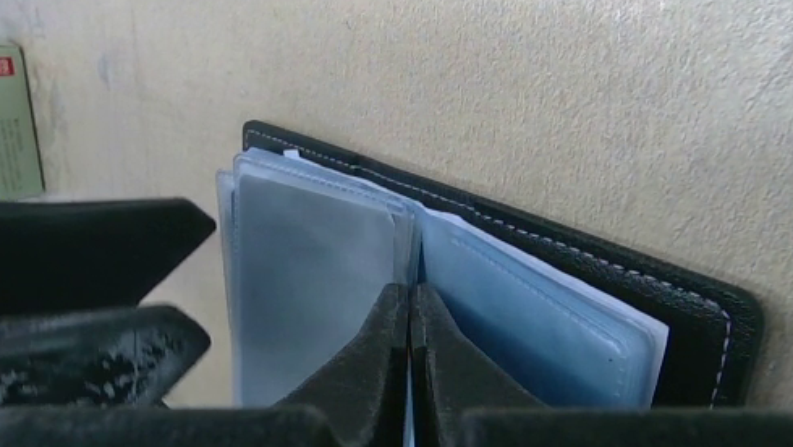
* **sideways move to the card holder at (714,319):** Right: 4.7 centimetres.
